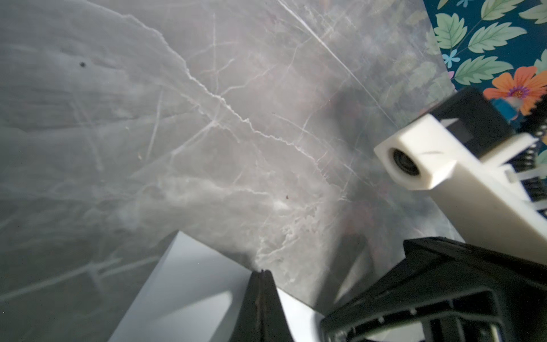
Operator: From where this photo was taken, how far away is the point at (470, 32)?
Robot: 41.5 centimetres
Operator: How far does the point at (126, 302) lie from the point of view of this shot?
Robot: 7.4 centimetres
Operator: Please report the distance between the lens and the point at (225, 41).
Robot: 12.3 centimetres
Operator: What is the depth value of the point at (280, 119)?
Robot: 13.3 centimetres
